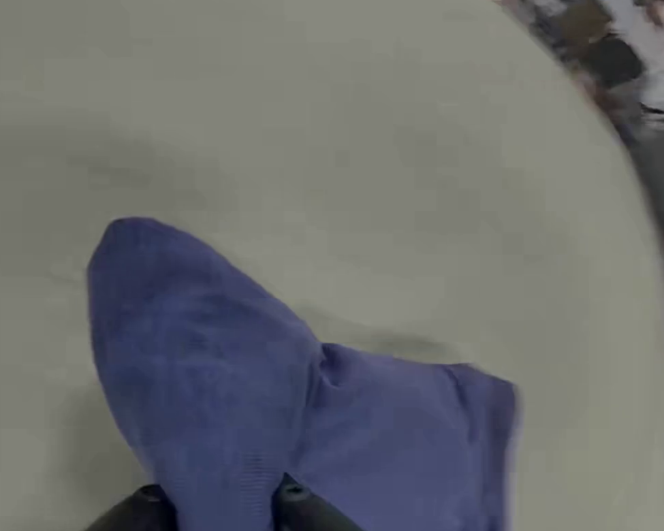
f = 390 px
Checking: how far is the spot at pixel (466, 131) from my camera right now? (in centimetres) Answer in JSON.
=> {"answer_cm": 43.0}
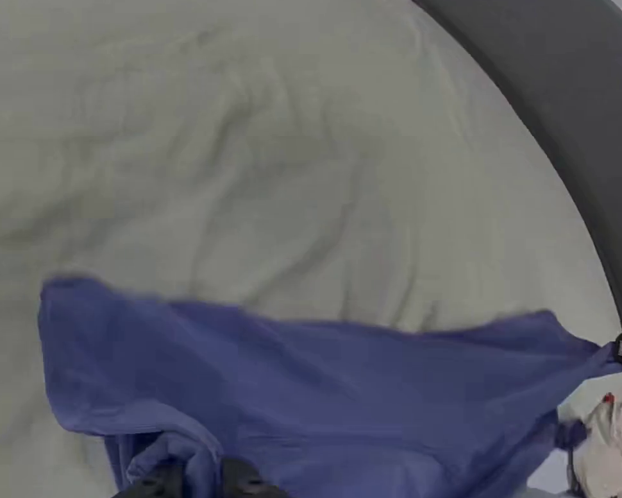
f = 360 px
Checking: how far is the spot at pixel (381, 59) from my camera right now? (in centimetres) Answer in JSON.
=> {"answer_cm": 64.1}
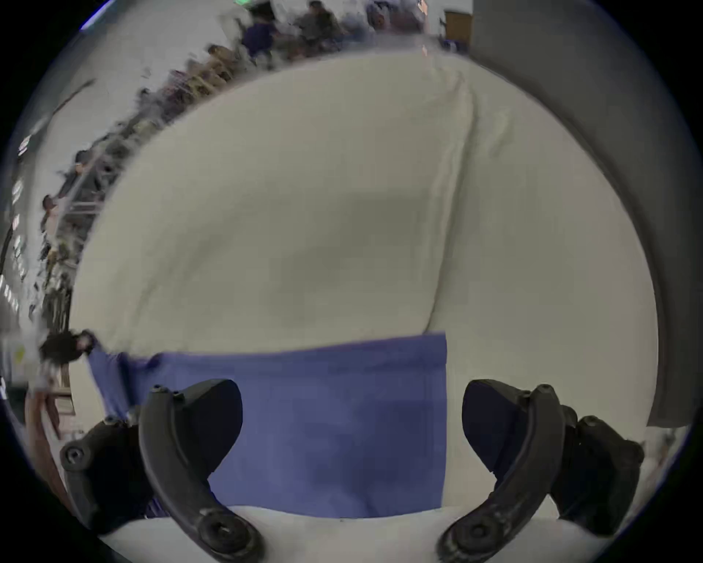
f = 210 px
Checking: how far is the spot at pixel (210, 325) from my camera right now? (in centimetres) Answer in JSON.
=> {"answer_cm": 19.3}
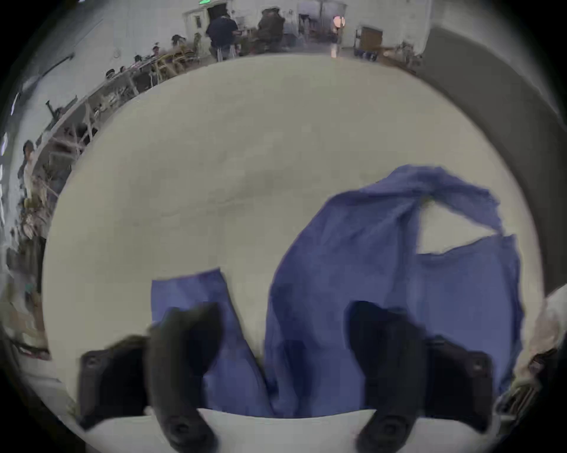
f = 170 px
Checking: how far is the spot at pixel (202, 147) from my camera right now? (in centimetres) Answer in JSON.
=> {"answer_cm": 24.2}
